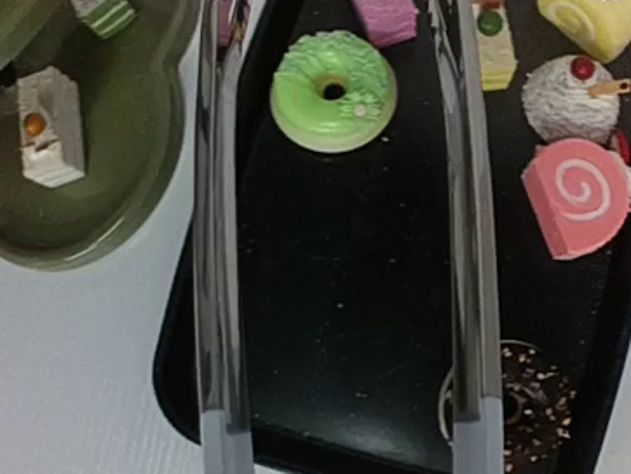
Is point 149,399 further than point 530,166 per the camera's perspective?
Yes

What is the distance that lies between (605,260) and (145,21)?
318 mm

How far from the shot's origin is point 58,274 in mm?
353

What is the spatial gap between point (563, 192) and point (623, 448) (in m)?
0.149

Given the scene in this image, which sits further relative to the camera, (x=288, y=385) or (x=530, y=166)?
(x=288, y=385)

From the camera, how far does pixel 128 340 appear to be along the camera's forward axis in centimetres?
34.0

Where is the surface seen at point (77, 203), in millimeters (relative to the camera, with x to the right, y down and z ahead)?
(-148, -23, 354)

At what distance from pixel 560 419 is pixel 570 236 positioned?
92 millimetres

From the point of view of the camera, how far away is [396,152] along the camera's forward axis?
13.18 inches

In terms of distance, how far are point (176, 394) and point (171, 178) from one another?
0.127 meters

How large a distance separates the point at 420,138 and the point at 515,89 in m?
0.064

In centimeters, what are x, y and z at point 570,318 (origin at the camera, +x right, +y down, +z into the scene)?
(14.0, 4.3, 30.6)

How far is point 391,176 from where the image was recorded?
1.092 feet

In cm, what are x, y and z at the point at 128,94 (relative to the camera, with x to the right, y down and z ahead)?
(-11.8, -9.0, 35.9)

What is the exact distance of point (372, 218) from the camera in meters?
0.330

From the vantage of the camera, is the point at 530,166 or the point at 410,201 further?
the point at 410,201

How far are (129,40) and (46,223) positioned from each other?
0.128 m

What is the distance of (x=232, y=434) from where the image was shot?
8.4cm

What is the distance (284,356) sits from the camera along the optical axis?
32.5cm

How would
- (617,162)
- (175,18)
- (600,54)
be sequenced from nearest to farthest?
(617,162) → (600,54) → (175,18)

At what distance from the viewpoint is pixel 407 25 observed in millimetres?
325

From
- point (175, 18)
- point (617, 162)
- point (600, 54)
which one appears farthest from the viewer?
point (175, 18)

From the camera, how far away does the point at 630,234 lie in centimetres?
29.6
